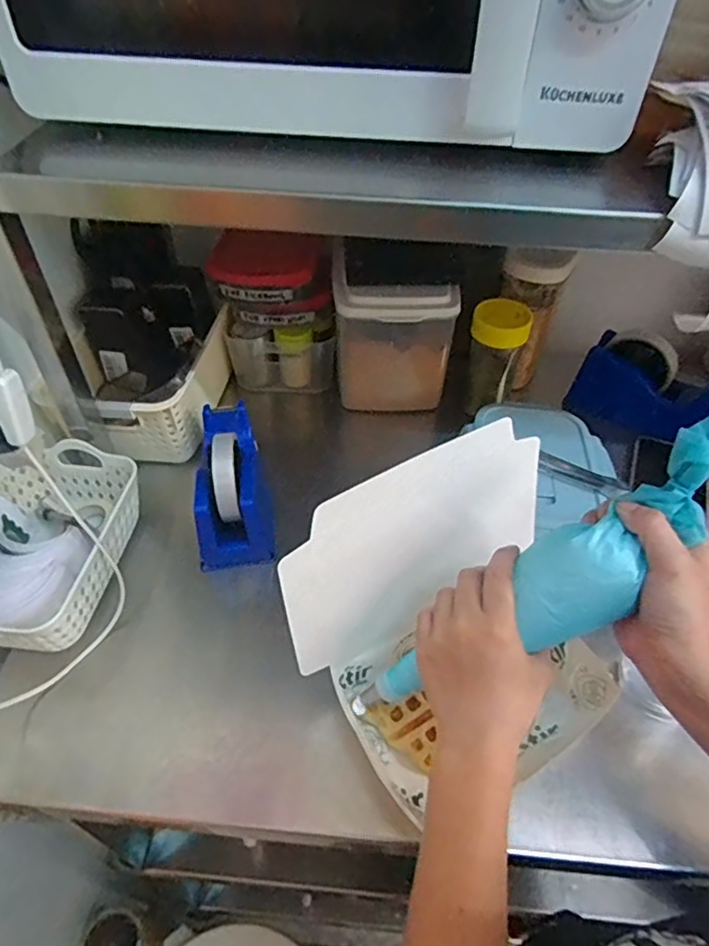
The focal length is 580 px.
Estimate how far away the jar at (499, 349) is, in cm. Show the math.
Opposite edges: (496, 298), (474, 415)
True size ≈ 14.5 cm
Size in pixels = √((496 − 474)² + (415 − 298)²) = 119 px
Distance = focal length × true size ÷ size in pixels = 580 × 14.5 ÷ 119 = 70.7 cm
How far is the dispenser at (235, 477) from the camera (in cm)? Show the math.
Opposite edges: (209, 406), (231, 569)
True size ≈ 17.0 cm
Size in pixels = √((231 − 209)² + (569 − 406)²) = 164 px
Distance = focal length × true size ÷ size in pixels = 580 × 17.0 ÷ 164 = 60.1 cm
